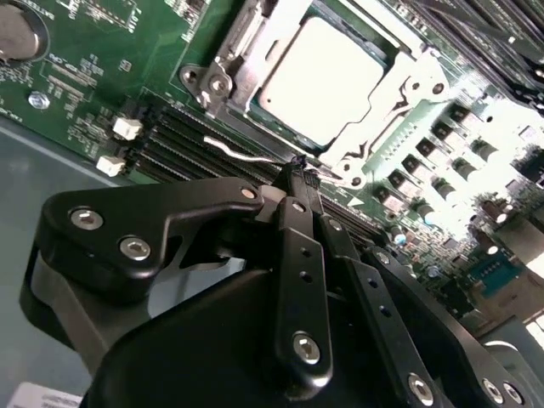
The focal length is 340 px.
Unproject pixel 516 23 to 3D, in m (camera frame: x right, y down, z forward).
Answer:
(0.099, -0.072, 0.134)

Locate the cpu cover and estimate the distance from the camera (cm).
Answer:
(397, 96), 14.7 cm

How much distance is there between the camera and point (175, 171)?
0.544 ft

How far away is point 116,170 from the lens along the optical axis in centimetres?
14.9

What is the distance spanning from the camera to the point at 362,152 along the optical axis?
161 millimetres

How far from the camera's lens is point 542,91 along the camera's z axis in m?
0.14

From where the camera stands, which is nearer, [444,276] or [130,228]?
[130,228]

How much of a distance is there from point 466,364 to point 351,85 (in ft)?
0.35

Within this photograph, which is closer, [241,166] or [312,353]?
[312,353]

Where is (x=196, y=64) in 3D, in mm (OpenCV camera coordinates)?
(-32, -59, 143)

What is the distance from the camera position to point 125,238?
0.07 metres

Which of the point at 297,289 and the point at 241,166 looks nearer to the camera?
the point at 297,289

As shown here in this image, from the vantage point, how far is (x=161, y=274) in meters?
0.09

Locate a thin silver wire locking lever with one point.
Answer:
(222, 145)

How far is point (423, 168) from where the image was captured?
0.16 meters

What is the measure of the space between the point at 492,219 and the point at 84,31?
214 millimetres

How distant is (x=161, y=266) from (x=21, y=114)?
0.434 feet

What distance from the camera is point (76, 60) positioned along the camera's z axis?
0.462ft

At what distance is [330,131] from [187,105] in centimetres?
6.5
